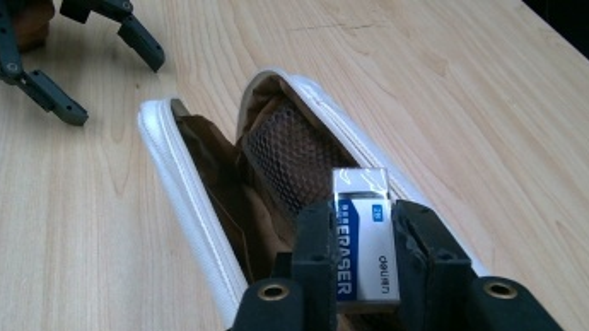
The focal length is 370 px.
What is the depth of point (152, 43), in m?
0.30
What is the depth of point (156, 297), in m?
0.21
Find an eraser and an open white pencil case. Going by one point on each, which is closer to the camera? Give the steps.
Eraser: pixel (364, 244), depth ≈ 9.2 cm
Open white pencil case: pixel (183, 183), depth ≈ 12.8 cm
Depths: 9.2 < 12.8
Closer: eraser
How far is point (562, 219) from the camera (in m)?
0.28
